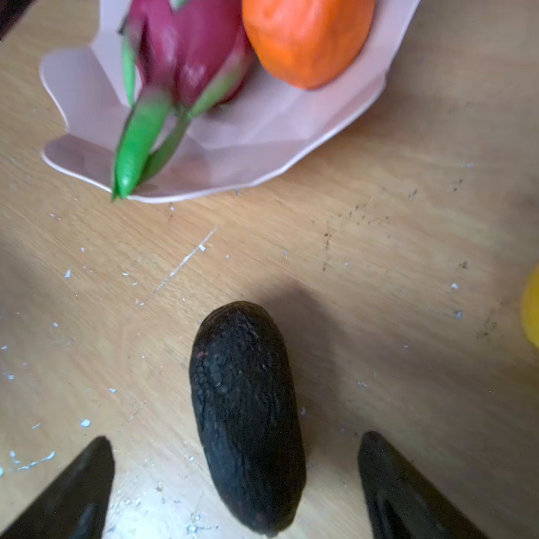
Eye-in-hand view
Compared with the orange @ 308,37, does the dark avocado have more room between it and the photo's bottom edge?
no
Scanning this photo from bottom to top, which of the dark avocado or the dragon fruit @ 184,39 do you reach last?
the dragon fruit
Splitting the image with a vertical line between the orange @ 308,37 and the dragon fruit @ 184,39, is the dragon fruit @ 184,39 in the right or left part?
left
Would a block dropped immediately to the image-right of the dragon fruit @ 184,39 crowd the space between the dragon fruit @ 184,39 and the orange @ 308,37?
yes
